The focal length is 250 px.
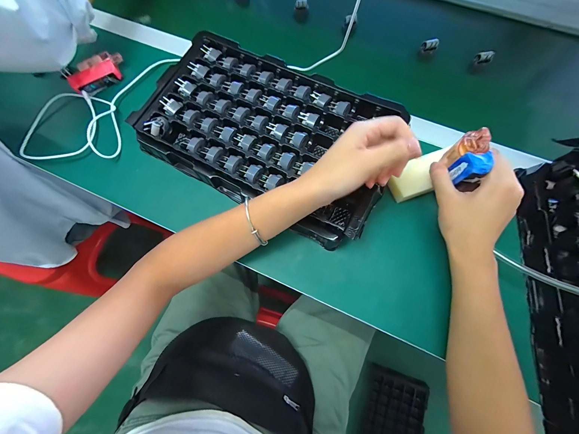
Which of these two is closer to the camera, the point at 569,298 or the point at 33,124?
the point at 569,298

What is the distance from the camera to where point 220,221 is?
0.956 feet

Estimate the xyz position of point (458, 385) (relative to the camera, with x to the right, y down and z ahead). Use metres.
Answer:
(0.189, 0.189, 0.277)

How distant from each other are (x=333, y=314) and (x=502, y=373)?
268mm

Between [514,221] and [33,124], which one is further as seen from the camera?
[33,124]

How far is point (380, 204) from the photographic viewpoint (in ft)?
1.215

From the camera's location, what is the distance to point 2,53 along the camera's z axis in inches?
13.15

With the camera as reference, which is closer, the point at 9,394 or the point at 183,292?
the point at 9,394

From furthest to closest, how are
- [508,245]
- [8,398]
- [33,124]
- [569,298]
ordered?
1. [33,124]
2. [508,245]
3. [569,298]
4. [8,398]

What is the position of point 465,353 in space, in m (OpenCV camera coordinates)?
(0.197, 0.153, 0.278)

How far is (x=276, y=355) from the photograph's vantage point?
0.419 m

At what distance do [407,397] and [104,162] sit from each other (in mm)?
1142

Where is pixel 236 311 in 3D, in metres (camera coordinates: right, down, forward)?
(-0.106, 0.190, 0.498)

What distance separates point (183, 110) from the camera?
0.373 m

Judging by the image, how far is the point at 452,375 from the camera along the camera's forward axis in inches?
11.31

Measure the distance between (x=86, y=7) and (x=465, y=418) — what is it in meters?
0.739

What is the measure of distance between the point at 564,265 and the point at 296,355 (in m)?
0.395

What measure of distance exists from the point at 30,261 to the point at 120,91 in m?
0.433

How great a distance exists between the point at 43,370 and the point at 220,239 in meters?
0.181

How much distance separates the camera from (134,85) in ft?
1.459

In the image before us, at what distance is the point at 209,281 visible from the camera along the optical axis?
0.510 meters

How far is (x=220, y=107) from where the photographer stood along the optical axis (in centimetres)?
36.9

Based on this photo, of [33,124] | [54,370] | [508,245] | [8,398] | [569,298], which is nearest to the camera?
[8,398]
